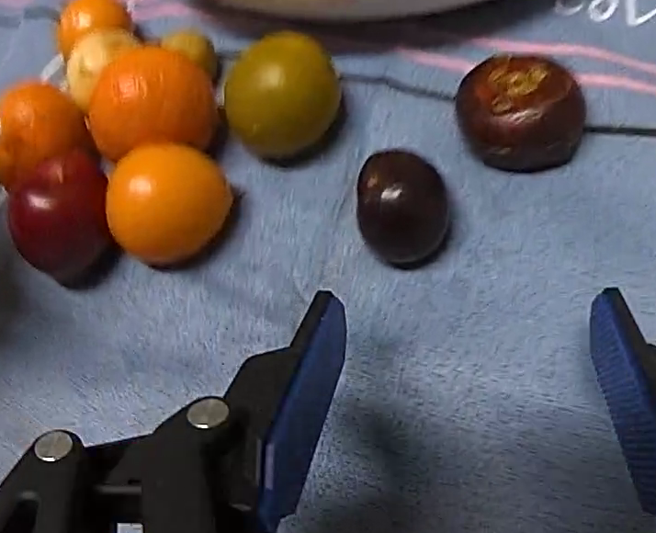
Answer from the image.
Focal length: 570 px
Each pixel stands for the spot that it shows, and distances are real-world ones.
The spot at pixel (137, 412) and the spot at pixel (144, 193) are 6.2cm apart.
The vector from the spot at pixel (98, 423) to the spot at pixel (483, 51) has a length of 18.2cm.
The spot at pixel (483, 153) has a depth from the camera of 16.2cm.
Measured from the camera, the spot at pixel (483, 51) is 19.1cm away.
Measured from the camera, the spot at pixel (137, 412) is 15.5cm away.
